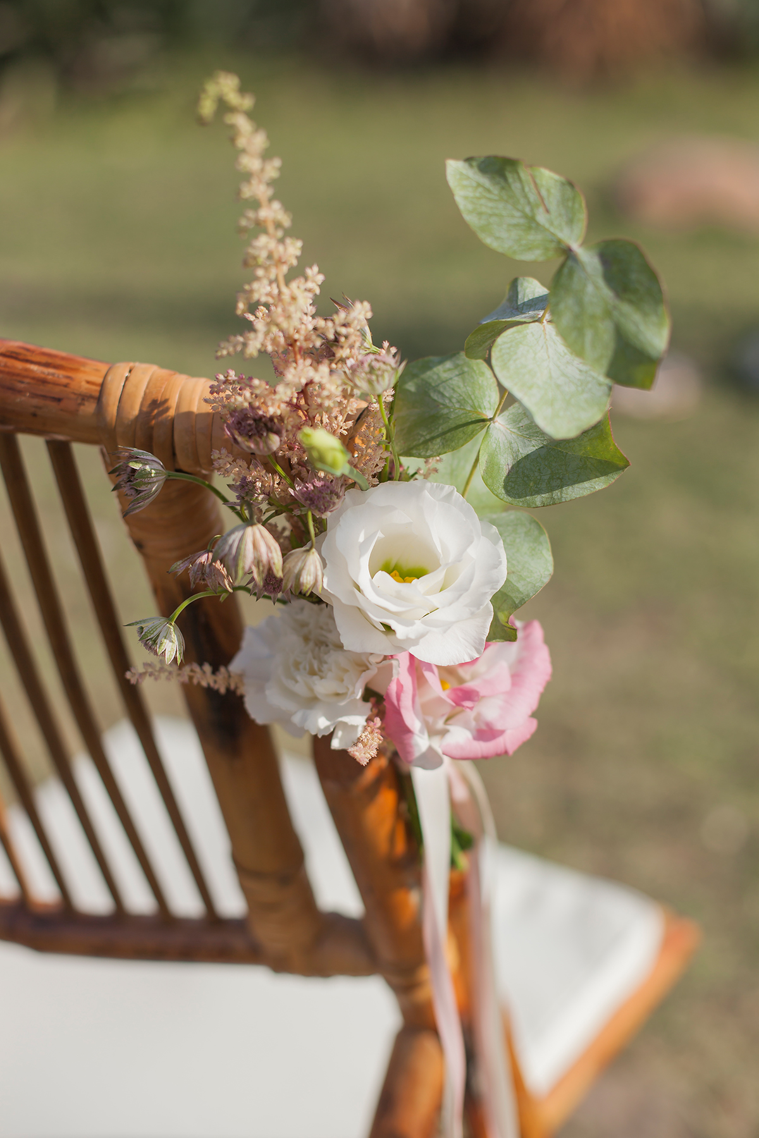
### Camera-to-astilbe plume @ 294,352 range, in cm? Format: JSON
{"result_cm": 50.6}

### How far is the dried flower sprig @ 190,676 from me, looking through this camera, in cm? Format: JSON
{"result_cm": 58.6}

### open gripper how much for the green leaf @ 612,311, in cm? Format: JSON
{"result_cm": 4.8}

### Planning a pinch grasp: is the green foliage cluster @ 534,368 narrower than the 16 cm finger gap? Format: JSON
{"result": true}

### Judging by the image, how wide do you think the astilbe plume @ 294,352 is, in cm? Format: JSON
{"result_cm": 5.8}

### How distant is the green leaf @ 612,311 from the green foliage cluster @ 534,368, in cm? Format: JSON
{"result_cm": 3.3}

